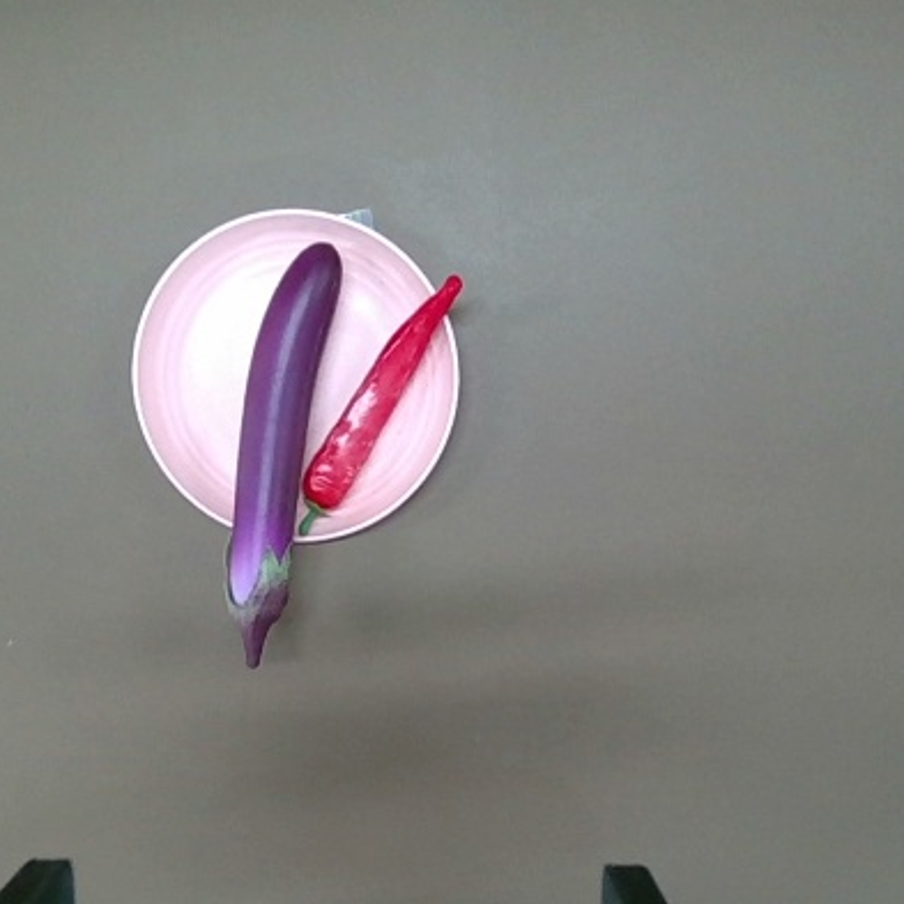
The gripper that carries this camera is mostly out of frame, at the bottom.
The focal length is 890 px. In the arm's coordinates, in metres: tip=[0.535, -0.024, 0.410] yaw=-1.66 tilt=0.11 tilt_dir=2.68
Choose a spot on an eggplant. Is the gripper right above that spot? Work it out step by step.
Eggplant: pixel (302, 307)
Going straight down, the gripper lands at: (407, 521)
Offset right in the picture: about -0.059 m
Offset up in the picture: about 0.132 m
Picture right, in the arm's axes = (cos(yaw), sin(yaw)) = (cos(-1.66), sin(-1.66)) = (-0.089, -0.996)
Picture up, in the arm's axes = (-sin(yaw), cos(yaw)) = (0.996, -0.089)
Move = offset right * picture right + offset up * picture up = -0.059 * (-0.089, -0.996) + 0.132 * (0.996, -0.089) = (0.137, 0.047) m
Target = tip + move = (0.535, -0.024) + (0.137, 0.047) = (0.672, 0.023) m
Length of the move = sqrt(0.137^2 + 0.047^2) = 0.145 m
Lined up (within 0.02 m)? 0.145 >= 0.02, so no
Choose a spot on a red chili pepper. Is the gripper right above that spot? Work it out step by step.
Red chili pepper: pixel (336, 465)
Going straight down, the gripper lands at: (407, 521)
Offset right in the picture: about -0.042 m
Offset up in the picture: about 0.038 m
Picture right, in the arm's axes = (cos(yaw), sin(yaw)) = (cos(-1.66), sin(-1.66)) = (-0.089, -0.996)
Picture up, in the arm's axes = (-sin(yaw), cos(yaw)) = (0.996, -0.089)
Move = offset right * picture right + offset up * picture up = -0.042 * (-0.089, -0.996) + 0.038 * (0.996, -0.089) = (0.042, 0.038) m
Target = tip + move = (0.535, -0.024) + (0.042, 0.038) = (0.577, 0.014) m
Length of the move = sqrt(0.042^2 + 0.038^2) = 0.057 m
Lined up (within 0.02 m)? 0.057 >= 0.02, so no
